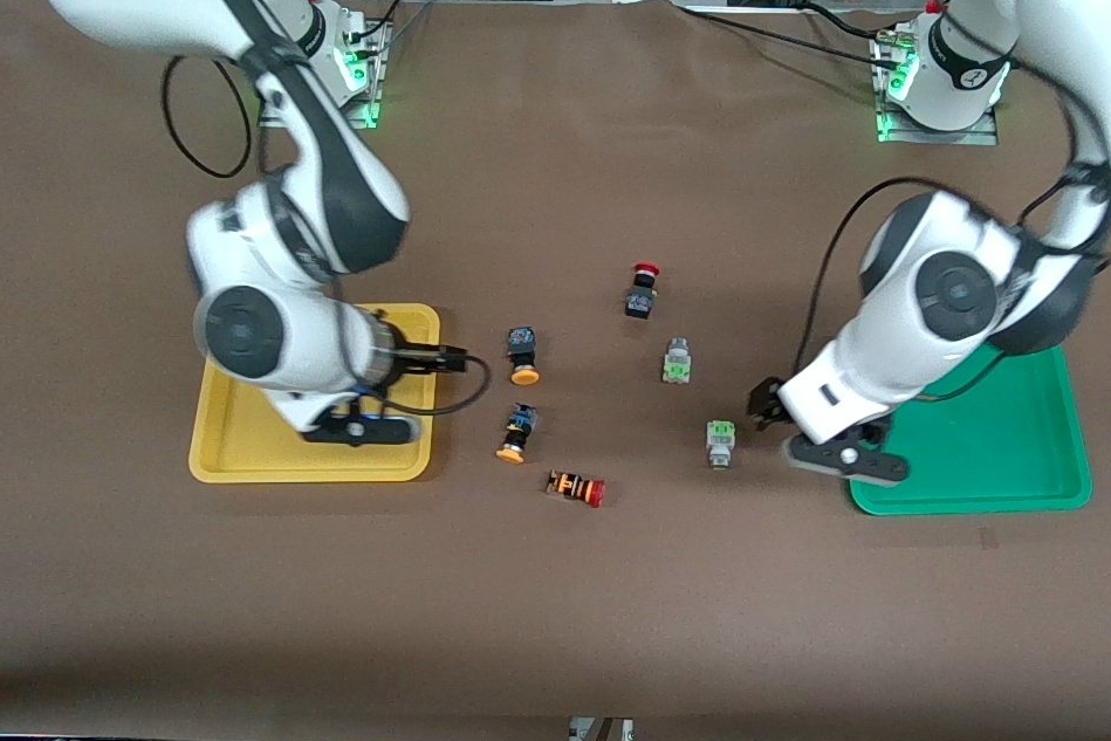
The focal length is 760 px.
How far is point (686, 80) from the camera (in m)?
1.263
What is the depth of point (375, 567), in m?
1.026
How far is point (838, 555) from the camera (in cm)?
103.3
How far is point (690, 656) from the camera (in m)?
0.994
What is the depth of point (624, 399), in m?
1.104
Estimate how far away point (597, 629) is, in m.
0.999
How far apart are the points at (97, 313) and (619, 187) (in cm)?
81.4
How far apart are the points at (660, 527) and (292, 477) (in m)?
0.513
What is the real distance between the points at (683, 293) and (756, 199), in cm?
20.3
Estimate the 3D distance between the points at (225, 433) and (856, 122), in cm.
108.4
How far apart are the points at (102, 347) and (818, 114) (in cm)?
117.2
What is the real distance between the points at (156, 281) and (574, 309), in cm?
64.0
